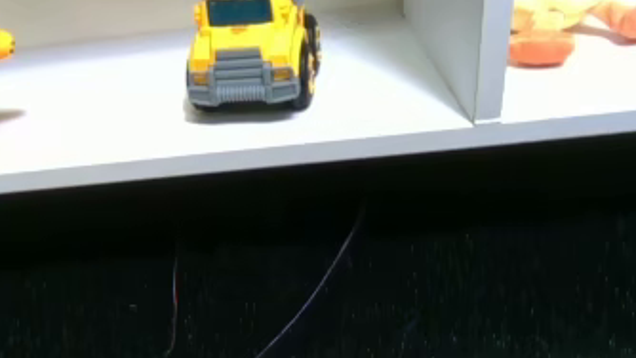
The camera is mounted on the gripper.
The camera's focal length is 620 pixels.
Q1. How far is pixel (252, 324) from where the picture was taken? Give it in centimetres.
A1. 33.2 centimetres

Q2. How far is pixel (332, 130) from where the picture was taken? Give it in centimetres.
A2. 31.3 centimetres

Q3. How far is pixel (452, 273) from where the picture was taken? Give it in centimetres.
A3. 36.4 centimetres

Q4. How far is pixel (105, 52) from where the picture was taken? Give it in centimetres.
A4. 43.6 centimetres

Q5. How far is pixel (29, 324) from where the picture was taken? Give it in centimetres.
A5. 33.6 centimetres

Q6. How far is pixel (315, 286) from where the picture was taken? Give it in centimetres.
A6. 35.8 centimetres

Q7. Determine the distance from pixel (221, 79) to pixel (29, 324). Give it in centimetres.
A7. 18.2 centimetres

